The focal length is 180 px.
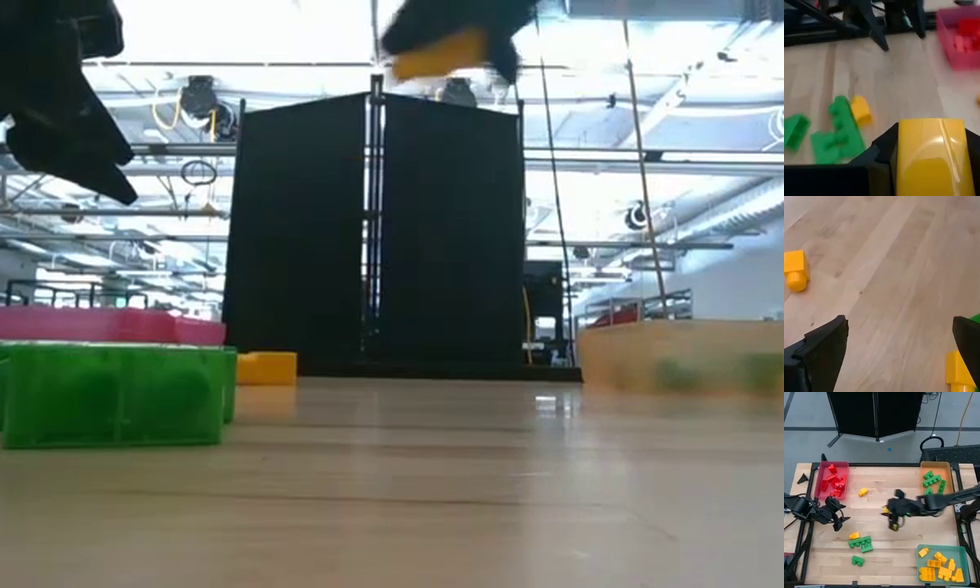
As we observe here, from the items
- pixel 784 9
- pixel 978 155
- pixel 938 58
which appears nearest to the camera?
pixel 978 155

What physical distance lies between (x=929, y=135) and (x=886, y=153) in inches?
0.78

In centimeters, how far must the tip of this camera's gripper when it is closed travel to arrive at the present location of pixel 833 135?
26.3

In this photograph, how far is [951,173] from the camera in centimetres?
6.4

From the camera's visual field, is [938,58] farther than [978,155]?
Yes

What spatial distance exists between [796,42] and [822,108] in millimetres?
243

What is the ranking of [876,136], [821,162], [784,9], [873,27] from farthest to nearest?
1. [784,9]
2. [876,136]
3. [821,162]
4. [873,27]

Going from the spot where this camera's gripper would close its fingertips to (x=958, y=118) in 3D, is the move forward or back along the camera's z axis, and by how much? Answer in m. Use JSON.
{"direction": "forward", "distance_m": 0.239}

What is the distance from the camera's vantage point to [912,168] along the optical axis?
68 millimetres

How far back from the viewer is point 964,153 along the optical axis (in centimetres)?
6.9

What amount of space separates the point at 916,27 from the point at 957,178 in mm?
266

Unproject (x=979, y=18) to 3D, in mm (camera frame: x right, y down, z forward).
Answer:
(270, -221, 448)

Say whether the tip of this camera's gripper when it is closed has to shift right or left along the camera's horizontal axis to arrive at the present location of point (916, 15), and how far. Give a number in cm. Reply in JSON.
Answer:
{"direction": "right", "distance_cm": 2.6}

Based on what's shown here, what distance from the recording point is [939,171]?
65mm

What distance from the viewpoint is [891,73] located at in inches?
17.22

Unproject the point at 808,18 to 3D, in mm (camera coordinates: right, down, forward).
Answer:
(-212, -236, 564)

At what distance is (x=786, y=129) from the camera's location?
1.162 feet

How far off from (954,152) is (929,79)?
1.185 feet

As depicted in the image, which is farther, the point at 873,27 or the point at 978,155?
the point at 873,27

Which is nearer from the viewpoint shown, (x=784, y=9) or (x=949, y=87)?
(x=949, y=87)

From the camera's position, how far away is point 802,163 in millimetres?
343

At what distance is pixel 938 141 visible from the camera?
0.07 metres

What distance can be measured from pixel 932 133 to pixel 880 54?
0.43 meters

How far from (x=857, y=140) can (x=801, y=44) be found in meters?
0.36

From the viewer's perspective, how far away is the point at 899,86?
1.349 ft

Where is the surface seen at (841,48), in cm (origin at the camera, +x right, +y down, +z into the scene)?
(-11.0, -13.8, 51.3)

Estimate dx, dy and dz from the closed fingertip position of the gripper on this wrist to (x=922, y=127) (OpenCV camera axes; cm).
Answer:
(-1.1, -0.6, -3.0)
